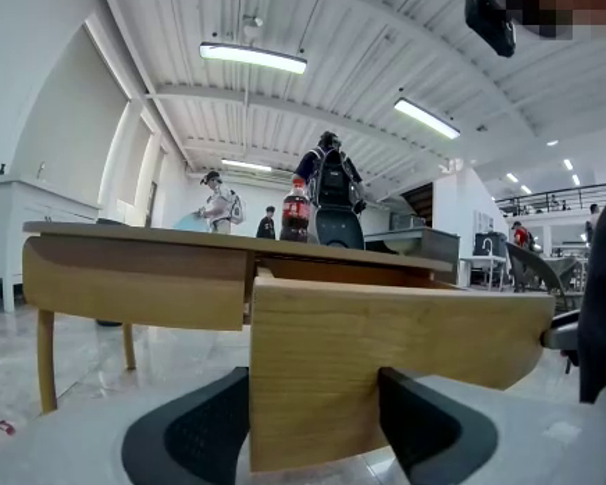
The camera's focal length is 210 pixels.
(1) How far away from the viewer does the spot at pixel 370,118 sit? Roughly is fine.
Solution: About 330cm.
(2) Tell me the distance between the camera and the spot at pixel 355,164. Roughly is fine.
Solution: About 511cm.
(3) How far is the spot at pixel 236,93 from me, looking through this camera? Roughly is fine.
Solution: About 292cm.
